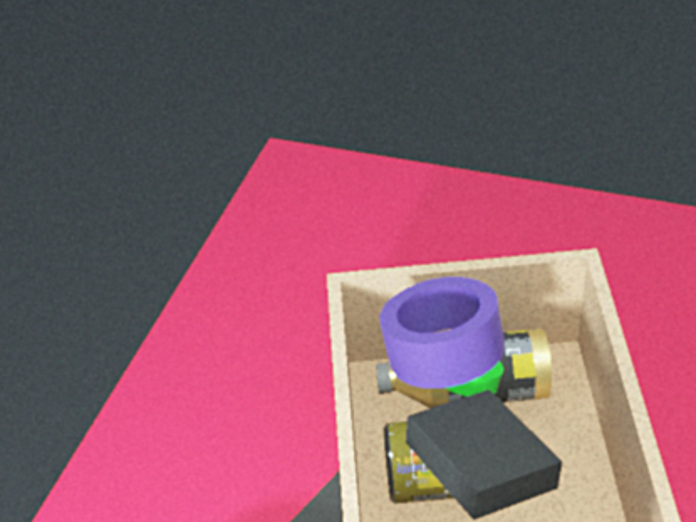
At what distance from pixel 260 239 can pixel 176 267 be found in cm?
105.3

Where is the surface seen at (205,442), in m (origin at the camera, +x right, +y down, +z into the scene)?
(-0.141, 0.178, 1.111)

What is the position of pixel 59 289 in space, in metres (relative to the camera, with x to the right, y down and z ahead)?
(-0.589, 0.059, 2.322)

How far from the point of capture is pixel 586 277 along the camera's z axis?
43.23 inches

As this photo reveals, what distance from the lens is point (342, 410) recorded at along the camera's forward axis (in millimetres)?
973

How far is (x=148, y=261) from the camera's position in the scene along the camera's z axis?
2.37m

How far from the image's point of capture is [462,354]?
3.218ft

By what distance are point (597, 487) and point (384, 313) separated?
0.835ft

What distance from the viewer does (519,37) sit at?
2.86 meters

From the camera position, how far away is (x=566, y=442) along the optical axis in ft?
3.52

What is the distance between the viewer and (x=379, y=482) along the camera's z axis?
105.6 cm

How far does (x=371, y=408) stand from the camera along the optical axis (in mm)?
1122

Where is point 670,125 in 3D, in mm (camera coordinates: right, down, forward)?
(718, -301, 2565)

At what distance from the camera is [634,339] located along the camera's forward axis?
116.7 cm

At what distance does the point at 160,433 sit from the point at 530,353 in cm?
37.3
